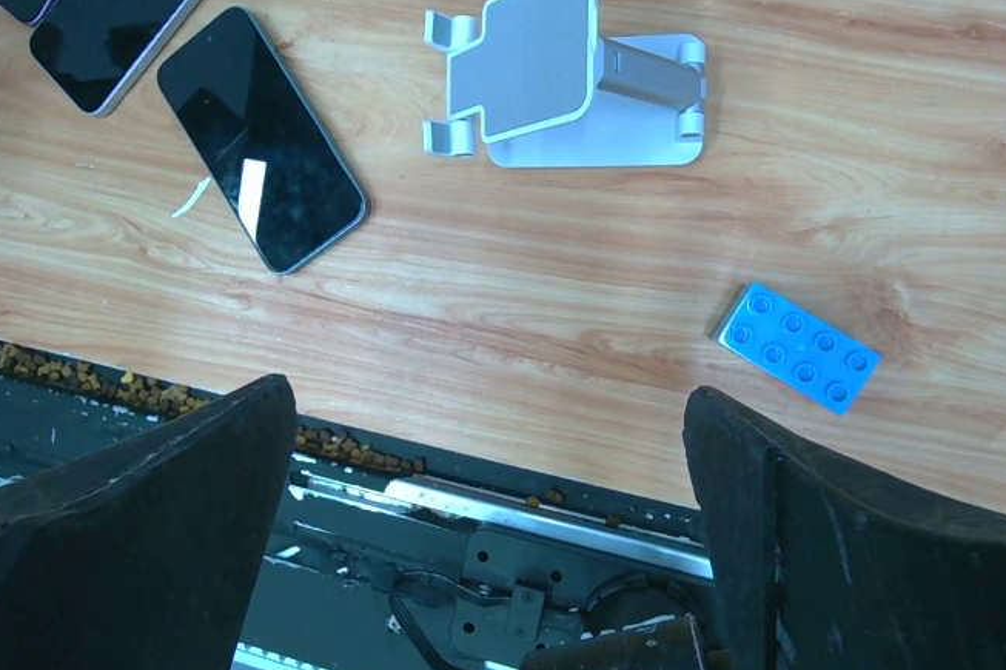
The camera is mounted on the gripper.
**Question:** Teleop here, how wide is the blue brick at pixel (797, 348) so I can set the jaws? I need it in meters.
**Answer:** 0.032 meters wide.

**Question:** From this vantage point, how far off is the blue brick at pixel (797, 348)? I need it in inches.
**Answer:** Maybe 11.6 inches.

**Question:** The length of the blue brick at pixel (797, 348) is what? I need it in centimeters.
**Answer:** Best guess, 6.6 centimeters.

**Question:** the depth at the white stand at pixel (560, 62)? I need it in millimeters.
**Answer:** About 260 millimeters from the camera.

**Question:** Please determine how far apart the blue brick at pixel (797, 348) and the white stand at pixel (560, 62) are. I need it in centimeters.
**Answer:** ~16.1 centimeters

